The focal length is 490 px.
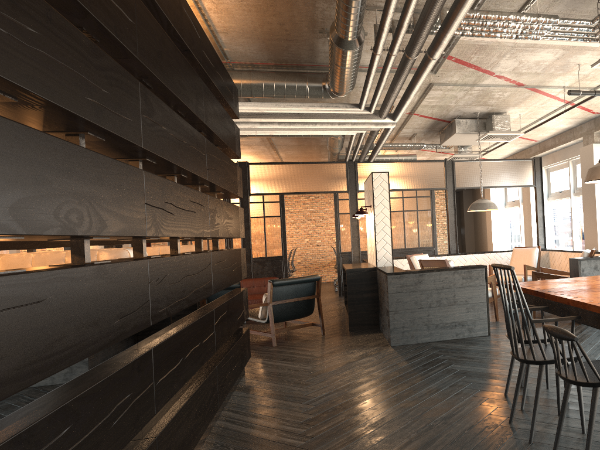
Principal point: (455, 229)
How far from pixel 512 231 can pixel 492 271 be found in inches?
213

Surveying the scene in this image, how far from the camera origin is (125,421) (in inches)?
70.9

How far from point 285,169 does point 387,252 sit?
3.72 meters

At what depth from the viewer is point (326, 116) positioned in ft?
19.3

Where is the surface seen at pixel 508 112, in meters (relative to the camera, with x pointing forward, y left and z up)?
(7.79, -0.86, 1.87)

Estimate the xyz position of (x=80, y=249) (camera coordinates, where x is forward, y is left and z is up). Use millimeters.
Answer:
(1814, 1391, -72)

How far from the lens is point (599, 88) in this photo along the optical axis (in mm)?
6605

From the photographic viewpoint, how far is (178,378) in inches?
96.4

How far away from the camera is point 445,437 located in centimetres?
295

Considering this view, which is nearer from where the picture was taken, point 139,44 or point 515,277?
point 139,44

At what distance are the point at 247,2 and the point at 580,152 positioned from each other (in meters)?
6.59

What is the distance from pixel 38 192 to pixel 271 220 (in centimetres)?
917

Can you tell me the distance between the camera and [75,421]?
1.45 m

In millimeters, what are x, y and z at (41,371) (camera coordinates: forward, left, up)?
(1295, 1096, -377)

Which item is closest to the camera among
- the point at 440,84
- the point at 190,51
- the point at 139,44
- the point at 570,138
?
the point at 139,44

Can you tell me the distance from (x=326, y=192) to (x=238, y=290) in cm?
503

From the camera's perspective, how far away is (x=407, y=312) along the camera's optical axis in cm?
551

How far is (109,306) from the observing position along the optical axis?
1.72 metres

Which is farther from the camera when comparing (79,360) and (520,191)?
(520,191)

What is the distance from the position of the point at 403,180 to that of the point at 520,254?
9.20 feet

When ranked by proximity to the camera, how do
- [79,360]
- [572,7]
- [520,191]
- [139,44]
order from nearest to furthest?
1. [79,360]
2. [139,44]
3. [572,7]
4. [520,191]

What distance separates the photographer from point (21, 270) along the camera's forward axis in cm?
135

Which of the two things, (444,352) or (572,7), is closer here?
(572,7)
